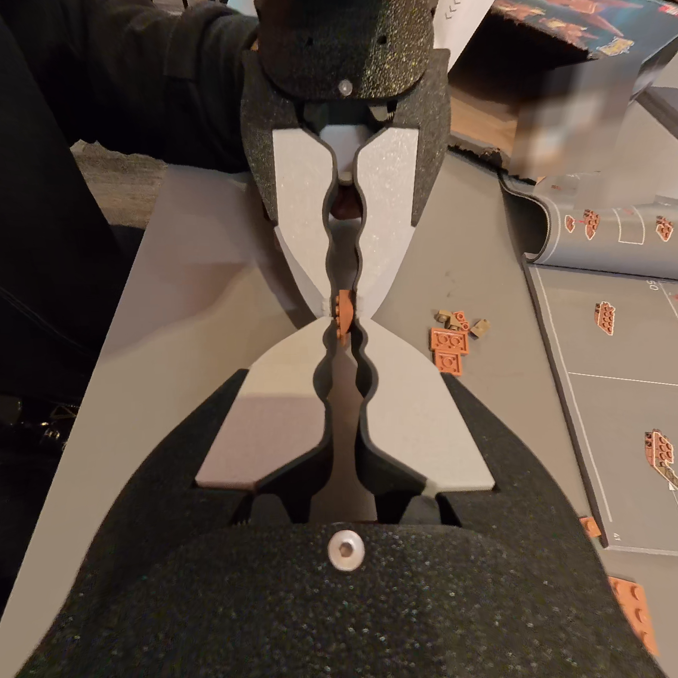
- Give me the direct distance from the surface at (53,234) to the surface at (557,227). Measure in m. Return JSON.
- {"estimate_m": 0.320}
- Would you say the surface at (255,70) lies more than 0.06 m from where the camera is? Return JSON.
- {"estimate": true}
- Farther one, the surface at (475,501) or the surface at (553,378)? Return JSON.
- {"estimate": "surface at (553,378)"}
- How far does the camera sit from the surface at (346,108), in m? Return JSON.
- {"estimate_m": 0.136}
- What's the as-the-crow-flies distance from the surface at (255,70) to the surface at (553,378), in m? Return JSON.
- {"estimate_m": 0.231}
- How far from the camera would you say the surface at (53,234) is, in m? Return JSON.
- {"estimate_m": 0.179}
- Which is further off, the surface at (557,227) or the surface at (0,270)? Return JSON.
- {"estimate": "surface at (557,227)"}
